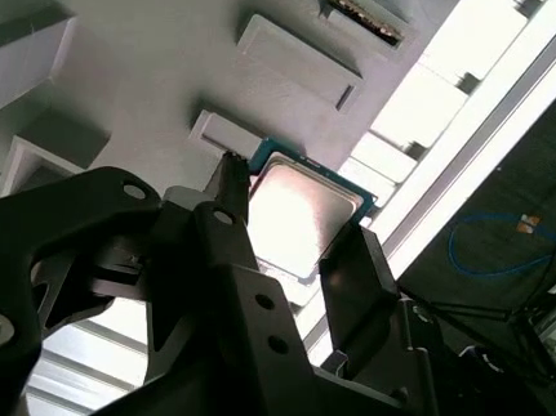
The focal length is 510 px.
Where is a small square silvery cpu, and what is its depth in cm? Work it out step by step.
Location: (302, 202)
Opposite edges: (266, 263), (321, 166)
Span in the image = √((321 − 266)² + (263 − 166)²) = 112 px
Actual span ≈ 3.5 cm
Distance from the camera = focal length × actual span ÷ span in the image = 510 × 3.5 ÷ 112 = 15.9 cm
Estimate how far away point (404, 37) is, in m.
0.226
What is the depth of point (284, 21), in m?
0.224
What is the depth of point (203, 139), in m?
0.244
